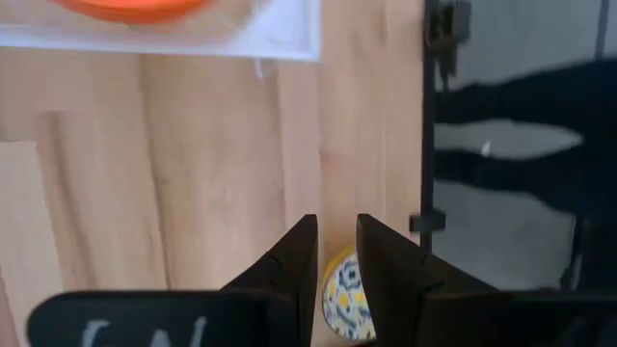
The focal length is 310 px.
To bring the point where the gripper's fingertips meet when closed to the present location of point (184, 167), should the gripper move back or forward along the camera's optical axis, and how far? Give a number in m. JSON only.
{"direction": "forward", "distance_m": 0.216}

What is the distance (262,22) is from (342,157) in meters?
0.175

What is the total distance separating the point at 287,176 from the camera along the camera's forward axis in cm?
36.3

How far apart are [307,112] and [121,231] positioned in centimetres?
23.3

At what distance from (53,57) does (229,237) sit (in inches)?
9.31

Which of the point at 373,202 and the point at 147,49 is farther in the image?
the point at 373,202

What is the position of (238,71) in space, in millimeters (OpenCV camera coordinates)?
(-77, -111, 330)

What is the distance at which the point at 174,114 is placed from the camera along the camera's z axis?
0.316 metres

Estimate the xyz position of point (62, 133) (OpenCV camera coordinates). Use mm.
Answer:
(-232, -40, 287)

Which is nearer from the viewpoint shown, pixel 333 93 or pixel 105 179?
pixel 105 179

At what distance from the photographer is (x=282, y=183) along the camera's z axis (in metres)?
0.363

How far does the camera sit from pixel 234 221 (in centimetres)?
35.0

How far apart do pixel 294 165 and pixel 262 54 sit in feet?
0.414

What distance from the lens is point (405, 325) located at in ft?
0.217

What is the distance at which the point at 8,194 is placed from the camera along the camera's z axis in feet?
0.919

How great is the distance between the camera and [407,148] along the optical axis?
1.351ft

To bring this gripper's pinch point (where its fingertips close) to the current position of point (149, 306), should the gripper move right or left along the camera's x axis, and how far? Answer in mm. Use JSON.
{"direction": "left", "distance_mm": 28}

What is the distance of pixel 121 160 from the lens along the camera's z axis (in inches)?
12.06

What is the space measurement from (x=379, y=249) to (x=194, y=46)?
307 mm

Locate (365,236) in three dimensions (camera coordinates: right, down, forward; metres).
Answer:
(0.016, 0.018, 0.091)

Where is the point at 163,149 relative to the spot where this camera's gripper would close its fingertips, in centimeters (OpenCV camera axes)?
(-16.1, -4.6, 20.8)

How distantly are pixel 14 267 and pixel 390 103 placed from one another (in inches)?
16.95

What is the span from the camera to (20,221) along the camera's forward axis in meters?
0.286

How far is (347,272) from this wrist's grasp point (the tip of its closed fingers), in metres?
0.267
